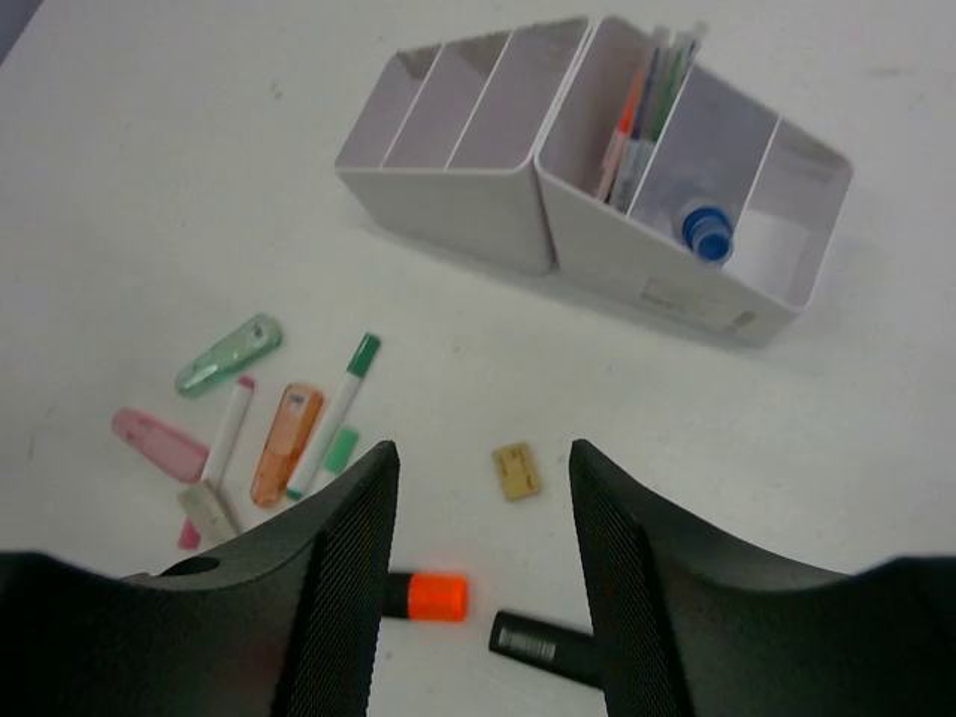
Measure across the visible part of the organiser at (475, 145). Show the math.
True size ≈ 29.0 cm
Edge pixels: (378, 82), (832, 231)
Size in the image = √((832 - 378)² + (231 - 82)²) = 478 px
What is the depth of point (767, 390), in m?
0.357
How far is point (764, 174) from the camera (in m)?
0.346
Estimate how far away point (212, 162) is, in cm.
48.1
